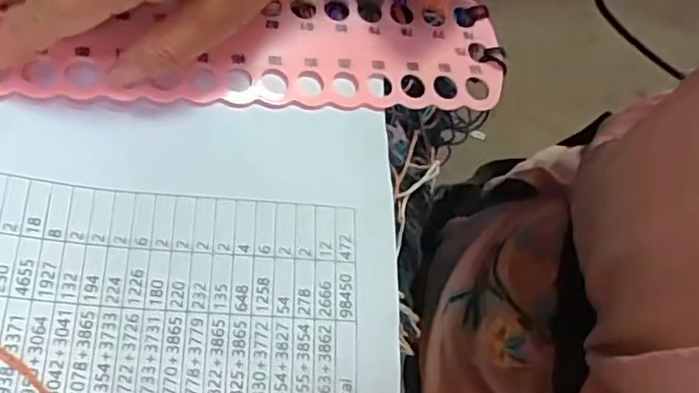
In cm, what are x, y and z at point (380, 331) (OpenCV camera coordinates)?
(1.0, 5.0, 23.0)

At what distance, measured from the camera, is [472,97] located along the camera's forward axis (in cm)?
28.4

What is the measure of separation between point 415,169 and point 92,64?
0.483 ft

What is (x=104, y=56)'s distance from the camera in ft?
0.755

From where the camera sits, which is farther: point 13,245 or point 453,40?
point 453,40

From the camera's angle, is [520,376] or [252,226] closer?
[252,226]

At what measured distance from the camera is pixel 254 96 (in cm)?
25.1

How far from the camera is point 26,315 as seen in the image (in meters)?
0.194

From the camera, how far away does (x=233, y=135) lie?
0.798ft

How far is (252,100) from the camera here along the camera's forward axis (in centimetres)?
25.0

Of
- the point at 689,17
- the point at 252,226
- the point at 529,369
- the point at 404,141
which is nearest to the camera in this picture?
the point at 252,226

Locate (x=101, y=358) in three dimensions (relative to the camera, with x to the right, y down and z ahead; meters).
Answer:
(-0.086, 0.056, 0.200)

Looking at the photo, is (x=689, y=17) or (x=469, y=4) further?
(x=689, y=17)

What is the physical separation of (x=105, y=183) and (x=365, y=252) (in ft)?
0.337

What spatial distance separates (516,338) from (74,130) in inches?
10.19

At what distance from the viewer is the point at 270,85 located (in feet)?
0.837

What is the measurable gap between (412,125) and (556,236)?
13.6 centimetres

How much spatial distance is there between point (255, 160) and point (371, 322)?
0.077 meters

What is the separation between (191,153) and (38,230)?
0.211 ft

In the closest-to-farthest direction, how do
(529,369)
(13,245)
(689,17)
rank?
(13,245)
(529,369)
(689,17)

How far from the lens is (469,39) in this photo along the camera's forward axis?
0.295 m

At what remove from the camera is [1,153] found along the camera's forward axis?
0.676ft

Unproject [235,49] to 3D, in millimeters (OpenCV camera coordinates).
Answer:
(-48, -62, 252)
